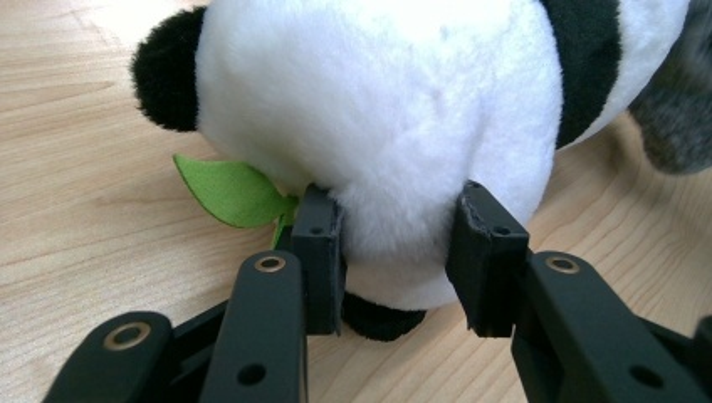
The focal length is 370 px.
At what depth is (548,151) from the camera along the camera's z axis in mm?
118

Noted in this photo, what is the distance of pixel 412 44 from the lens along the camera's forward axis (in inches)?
3.67

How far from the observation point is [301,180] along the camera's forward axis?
0.100m

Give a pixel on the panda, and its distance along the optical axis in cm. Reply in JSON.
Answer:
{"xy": [378, 108], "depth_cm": 9.5}

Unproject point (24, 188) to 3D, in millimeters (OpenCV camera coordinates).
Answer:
(-121, -5, 132)

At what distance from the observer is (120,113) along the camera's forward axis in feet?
0.523

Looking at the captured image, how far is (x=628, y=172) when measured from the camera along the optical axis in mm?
284

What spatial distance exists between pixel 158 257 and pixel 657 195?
0.341 meters

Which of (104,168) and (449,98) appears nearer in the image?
(449,98)

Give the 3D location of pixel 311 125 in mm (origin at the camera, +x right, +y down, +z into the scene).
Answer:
(-12, -21, 98)

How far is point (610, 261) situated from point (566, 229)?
33 millimetres

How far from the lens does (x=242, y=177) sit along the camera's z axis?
0.111m

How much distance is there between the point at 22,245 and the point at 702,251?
15.45 inches

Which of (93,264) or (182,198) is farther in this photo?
(182,198)

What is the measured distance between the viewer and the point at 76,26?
0.174 m

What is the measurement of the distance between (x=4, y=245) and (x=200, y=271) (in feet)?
0.204

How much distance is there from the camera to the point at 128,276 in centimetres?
13.0

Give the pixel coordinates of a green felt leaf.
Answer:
(230, 192)

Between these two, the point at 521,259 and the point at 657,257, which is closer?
the point at 521,259
